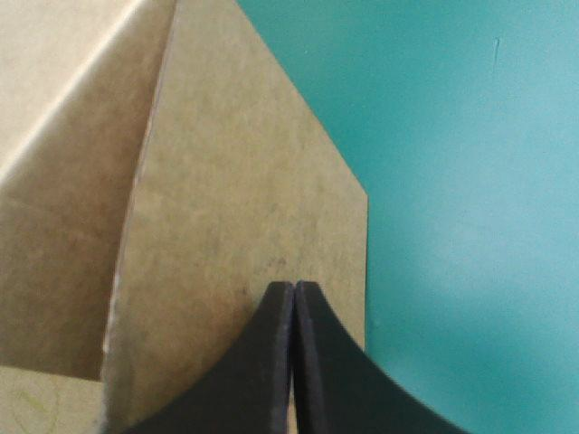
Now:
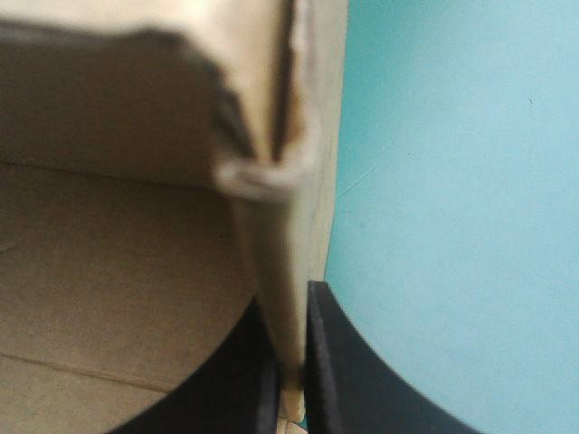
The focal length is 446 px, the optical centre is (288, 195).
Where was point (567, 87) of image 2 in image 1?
[534, 26]
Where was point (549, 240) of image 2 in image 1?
[483, 190]
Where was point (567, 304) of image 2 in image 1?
[489, 247]
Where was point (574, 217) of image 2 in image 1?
[512, 167]
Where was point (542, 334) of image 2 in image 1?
[461, 272]
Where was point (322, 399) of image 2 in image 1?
on the gripper
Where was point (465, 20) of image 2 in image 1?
out of view
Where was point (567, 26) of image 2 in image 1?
out of view
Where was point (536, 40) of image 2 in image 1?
out of view
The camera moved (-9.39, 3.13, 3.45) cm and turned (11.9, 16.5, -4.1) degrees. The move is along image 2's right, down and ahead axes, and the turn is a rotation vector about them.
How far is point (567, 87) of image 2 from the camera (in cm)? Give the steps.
In image 1: (534, 26)
Lens distortion: small
Corrected for the turn = (534, 26) rotated by (-11.9, -16.5, 4.1) degrees = (385, 149)
Shift in x = 385 - 567 = -182 px
Pixels from centre = 385 - 288 = 97 px
Depth = (focal length * move right - pixels from centre * move ahead) / shift = (446 * (-9.39) - 97 * 3.45) / (-182) = (-4187.94 - 334.65) / (-182) = -4522.59 / (-182) = 24.8 cm
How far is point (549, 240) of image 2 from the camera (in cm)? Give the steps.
In image 1: (483, 190)
Lens distortion: small
Corrected for the turn = (483, 190) rotated by (-11.9, -16.5, 4.1) degrees = (343, 290)
Shift in x = 343 - 549 = -206 px
Pixels from centre = 343 - 288 = 55 px
Depth = (focal length * move right - pixels from centre * move ahead) / shift = (446 * (-9.39) - 55 * 3.45) / (-206) = (-4187.94 - 189.75) / (-206) = -4377.69 / (-206) = 21.3 cm
